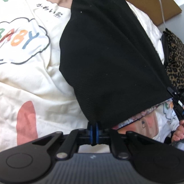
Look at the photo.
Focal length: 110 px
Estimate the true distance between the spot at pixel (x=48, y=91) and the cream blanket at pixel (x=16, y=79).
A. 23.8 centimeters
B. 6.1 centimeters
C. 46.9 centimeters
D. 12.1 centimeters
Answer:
B
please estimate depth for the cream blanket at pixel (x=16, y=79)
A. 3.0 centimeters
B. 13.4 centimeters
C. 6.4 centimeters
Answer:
B
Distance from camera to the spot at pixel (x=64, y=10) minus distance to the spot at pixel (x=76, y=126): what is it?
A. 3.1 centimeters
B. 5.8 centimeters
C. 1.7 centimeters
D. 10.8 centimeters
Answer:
A
